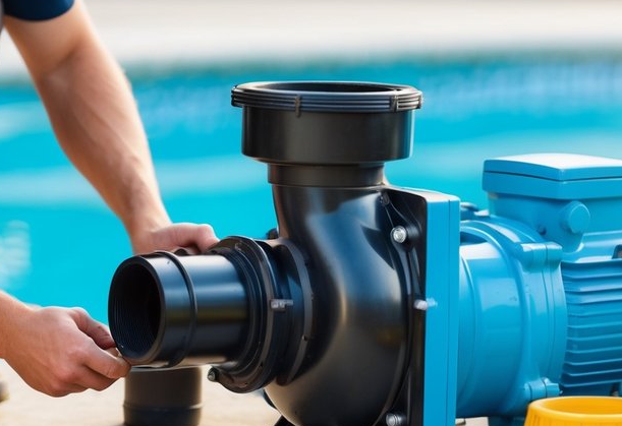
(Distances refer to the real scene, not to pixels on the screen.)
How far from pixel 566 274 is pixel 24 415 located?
3.32 feet

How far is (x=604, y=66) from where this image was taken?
9.42 meters

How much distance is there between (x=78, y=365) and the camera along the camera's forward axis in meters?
2.16

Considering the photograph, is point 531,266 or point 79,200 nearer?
point 531,266

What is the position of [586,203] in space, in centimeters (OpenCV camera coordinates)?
(45, -2, 250)

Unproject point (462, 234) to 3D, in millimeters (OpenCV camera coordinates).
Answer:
(248, 35, 2480)

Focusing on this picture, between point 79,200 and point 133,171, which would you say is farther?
point 79,200

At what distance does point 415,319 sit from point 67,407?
87 cm

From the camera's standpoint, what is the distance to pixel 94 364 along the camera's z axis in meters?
2.16

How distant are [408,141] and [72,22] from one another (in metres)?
0.85

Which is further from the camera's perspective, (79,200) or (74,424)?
(79,200)

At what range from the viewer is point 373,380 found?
2.26 m

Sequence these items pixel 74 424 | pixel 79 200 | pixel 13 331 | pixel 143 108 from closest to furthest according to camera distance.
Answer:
pixel 13 331, pixel 74 424, pixel 79 200, pixel 143 108

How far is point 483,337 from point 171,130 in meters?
5.75

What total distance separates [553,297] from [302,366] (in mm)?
429

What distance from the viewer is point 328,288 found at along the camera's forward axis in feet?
7.34

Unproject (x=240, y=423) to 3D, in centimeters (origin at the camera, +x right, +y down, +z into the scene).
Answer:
(-13, 38, 272)

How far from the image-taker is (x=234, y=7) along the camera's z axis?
33.7 feet

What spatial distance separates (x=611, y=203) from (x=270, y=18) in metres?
7.01

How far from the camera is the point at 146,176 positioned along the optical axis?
2739 millimetres

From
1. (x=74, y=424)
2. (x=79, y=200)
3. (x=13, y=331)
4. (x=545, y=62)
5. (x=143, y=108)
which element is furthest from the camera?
(x=545, y=62)

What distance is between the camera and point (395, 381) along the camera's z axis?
2280 millimetres

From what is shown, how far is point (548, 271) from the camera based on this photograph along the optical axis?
7.93ft
